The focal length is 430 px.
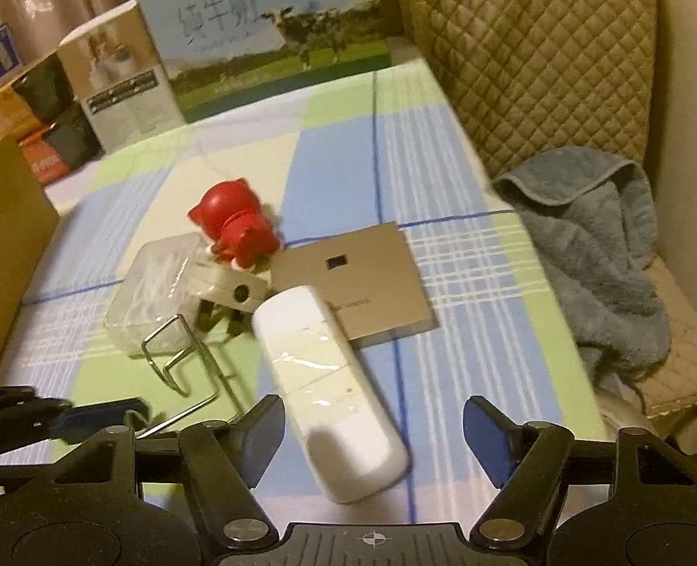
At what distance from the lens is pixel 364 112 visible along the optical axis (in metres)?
0.423

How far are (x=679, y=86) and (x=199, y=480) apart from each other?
84.9 centimetres

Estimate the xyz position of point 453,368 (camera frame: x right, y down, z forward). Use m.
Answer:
(0.052, 0.042, 0.209)

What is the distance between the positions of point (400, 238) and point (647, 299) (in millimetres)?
441

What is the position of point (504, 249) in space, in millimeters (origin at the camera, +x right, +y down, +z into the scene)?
(95, -21, 257)

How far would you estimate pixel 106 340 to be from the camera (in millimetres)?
281

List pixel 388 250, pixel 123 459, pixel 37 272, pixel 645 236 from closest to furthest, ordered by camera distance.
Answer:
pixel 123 459 < pixel 388 250 < pixel 37 272 < pixel 645 236

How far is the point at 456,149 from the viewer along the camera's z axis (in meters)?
0.342

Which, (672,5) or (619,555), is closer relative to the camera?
(619,555)

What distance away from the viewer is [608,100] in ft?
1.877

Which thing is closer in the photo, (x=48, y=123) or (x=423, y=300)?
(x=423, y=300)

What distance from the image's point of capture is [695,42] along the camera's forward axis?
1.491 feet

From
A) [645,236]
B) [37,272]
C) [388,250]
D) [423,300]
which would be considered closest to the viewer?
[423,300]

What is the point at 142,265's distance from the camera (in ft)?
0.952

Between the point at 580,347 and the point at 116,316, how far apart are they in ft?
1.532

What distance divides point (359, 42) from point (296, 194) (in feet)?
0.858

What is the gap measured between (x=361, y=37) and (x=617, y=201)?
1.458 ft

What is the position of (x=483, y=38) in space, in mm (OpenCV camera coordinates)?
(185, -347, 525)

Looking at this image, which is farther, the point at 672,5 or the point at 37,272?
the point at 672,5

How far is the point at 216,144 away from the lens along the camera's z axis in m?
0.449

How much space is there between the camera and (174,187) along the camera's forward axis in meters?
0.405

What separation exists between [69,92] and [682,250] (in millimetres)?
1058

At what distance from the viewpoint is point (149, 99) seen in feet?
1.607
